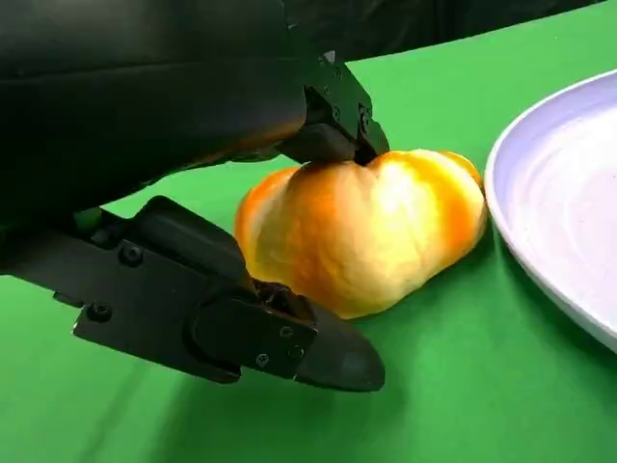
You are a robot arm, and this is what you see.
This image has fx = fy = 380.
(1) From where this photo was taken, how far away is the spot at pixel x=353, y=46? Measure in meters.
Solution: 0.730 meters
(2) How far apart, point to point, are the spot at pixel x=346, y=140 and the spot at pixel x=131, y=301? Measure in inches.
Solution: 3.3 inches
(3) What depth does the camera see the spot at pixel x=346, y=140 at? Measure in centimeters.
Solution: 12.9 centimeters
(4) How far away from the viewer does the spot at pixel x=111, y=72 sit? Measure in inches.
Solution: 2.2 inches
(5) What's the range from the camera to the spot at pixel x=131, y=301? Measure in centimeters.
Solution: 7.7 centimeters
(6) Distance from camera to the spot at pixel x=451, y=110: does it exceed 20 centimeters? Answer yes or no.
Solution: yes
